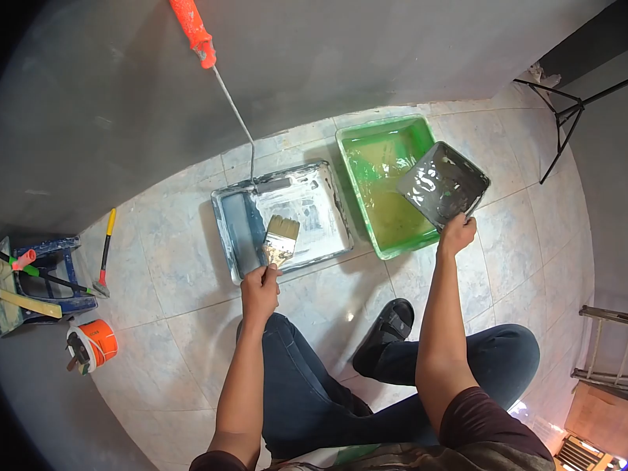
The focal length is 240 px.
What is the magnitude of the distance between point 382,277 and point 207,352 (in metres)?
0.644

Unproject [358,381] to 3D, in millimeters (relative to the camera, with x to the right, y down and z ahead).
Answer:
(143, 502, 710)

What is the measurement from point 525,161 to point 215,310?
4.668 ft

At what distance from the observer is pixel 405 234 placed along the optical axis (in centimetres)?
70.3

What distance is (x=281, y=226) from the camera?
0.559 metres

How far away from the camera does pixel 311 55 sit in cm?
41.1

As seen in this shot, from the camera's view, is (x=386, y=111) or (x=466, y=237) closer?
(x=466, y=237)

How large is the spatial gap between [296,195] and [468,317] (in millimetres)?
752

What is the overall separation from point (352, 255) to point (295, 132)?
43.3cm

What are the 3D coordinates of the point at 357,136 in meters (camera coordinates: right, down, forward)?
(0.121, -0.286, 0.648)

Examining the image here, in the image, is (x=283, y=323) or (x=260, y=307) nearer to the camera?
(x=260, y=307)

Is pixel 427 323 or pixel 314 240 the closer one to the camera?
pixel 427 323

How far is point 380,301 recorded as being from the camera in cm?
72.4

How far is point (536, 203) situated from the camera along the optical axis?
742 millimetres

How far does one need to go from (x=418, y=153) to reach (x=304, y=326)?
667 millimetres

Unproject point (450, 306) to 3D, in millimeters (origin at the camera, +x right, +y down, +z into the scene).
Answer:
(263, 142, 400)

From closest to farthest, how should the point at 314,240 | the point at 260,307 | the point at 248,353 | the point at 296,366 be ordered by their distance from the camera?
1. the point at 248,353
2. the point at 260,307
3. the point at 296,366
4. the point at 314,240

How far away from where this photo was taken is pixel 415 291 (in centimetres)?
72.2

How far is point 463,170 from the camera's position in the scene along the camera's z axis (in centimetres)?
55.0

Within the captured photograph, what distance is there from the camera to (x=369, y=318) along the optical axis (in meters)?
0.717

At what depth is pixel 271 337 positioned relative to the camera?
0.558 meters

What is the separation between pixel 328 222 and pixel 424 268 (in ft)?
1.158

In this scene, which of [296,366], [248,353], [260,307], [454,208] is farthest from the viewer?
[454,208]
